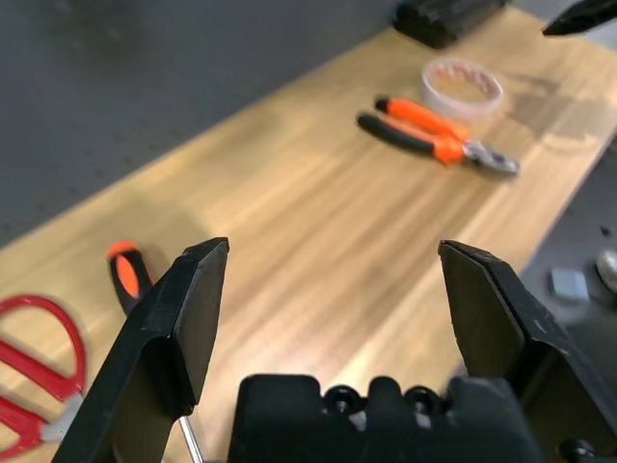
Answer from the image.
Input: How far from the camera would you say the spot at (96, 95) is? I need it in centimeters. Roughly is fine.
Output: 26 cm
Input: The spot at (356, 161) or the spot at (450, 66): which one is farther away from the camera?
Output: the spot at (450, 66)
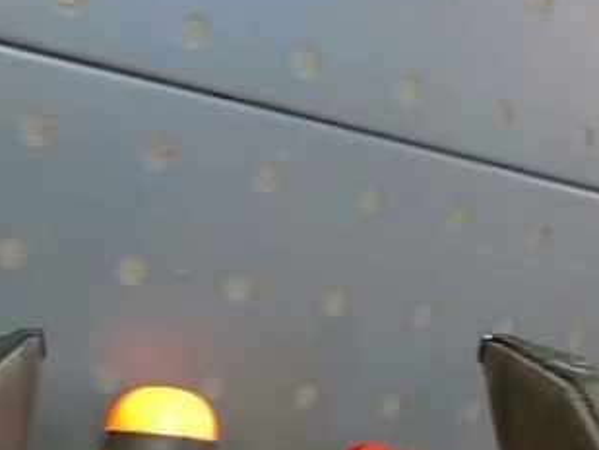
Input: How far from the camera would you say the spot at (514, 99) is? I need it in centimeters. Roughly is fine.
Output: 18 cm
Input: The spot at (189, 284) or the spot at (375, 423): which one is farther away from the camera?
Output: the spot at (375, 423)
